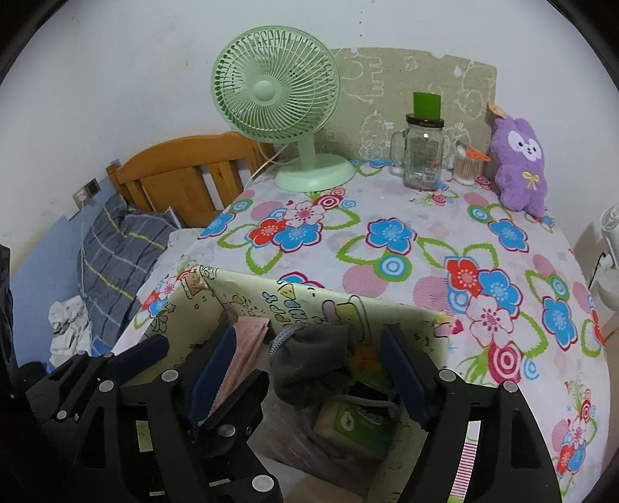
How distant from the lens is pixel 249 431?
80 mm

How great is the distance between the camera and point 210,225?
16.47 inches

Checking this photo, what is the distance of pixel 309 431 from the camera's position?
11.8 centimetres

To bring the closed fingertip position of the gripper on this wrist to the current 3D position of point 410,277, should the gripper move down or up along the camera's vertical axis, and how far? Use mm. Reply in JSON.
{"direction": "up", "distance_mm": 22}

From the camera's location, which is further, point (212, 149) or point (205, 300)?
point (212, 149)

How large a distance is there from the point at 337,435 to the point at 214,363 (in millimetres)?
81

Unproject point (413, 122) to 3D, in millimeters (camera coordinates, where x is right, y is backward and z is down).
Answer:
(180, -323, -243)

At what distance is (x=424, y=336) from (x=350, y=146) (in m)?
0.519

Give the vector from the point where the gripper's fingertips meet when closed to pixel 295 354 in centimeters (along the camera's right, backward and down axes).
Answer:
(-0.8, -0.1, 1.4)

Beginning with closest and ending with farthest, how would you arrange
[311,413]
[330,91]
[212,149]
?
1. [311,413]
2. [330,91]
3. [212,149]

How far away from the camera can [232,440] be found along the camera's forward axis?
0.068 meters

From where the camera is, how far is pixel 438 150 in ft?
1.116

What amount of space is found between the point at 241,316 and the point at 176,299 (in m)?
0.061

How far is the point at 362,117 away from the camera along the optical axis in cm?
46.2

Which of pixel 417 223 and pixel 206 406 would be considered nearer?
pixel 206 406

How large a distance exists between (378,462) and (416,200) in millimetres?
391

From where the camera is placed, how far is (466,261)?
26.8cm

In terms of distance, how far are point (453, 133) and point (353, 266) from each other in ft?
1.372

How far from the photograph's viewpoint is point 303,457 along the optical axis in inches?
4.32

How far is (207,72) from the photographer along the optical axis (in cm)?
45.1

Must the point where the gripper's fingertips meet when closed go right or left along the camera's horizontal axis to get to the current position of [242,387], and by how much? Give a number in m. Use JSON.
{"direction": "left", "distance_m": 0.031}

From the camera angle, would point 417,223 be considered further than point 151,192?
No

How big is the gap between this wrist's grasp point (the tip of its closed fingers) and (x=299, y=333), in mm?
22

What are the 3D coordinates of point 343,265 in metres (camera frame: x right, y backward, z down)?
(0.045, -0.297, 0.000)

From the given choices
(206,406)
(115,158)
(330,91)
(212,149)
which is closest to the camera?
(206,406)

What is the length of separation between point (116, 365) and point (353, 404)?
0.479ft

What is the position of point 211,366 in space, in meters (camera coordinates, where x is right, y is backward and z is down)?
(-0.037, -0.081, 0.039)
